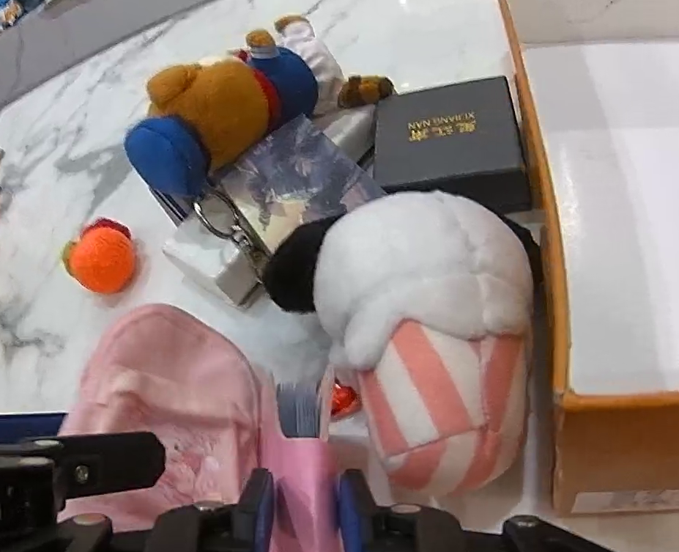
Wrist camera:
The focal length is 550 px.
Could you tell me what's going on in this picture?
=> A gripper is holding something pink over a marble-patterned surface scattered with plush toys, boxes, a picture card and a pink fabric item.
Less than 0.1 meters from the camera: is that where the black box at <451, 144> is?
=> No
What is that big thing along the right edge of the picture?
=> It is an open box or tray with a white inside and orange-brown edges.
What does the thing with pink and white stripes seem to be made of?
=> It seems to be made of soft, plush fabric.
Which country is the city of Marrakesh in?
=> Morocco
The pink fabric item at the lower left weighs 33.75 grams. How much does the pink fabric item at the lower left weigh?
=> It weighs 33.75 grams.
